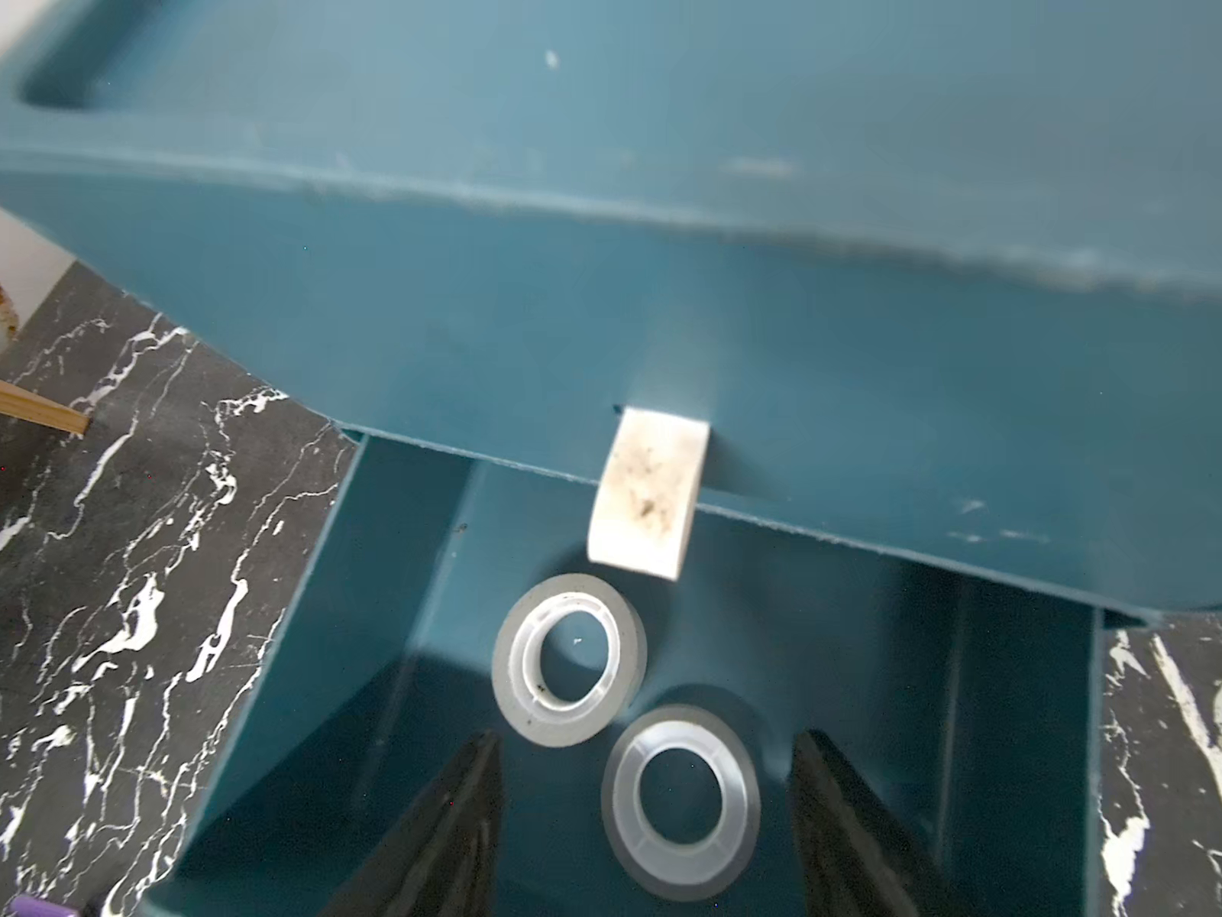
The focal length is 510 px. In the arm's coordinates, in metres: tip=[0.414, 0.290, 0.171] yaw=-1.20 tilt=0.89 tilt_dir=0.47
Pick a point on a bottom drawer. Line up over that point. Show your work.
Bottom drawer: pixel (941, 670)
Where the gripper would land: (678, 738)
Offset right in the image ≈ 0.082 m
Offset up in the image ≈ 0.018 m
Image right, in the arm's axes = (cos(yaw), sin(yaw)) = (cos(-1.20), sin(-1.20)) = (0.362, -0.932)
Image up, in the arm's axes = (-sin(yaw), cos(yaw)) = (0.932, 0.362)
Move = offset right × image right + offset up × image up = 0.082 × (0.362, -0.932) + 0.018 × (0.932, 0.362) = (0.046, -0.070) m
New position = tip + move = (0.414, 0.290) + (0.046, -0.070) = (0.460, 0.220) m
Distance to move = √(0.046² + (-0.070)²) = 0.084 m
Lined up before the move (within 0.02 m)? 0.084 ≥ 0.02, so no
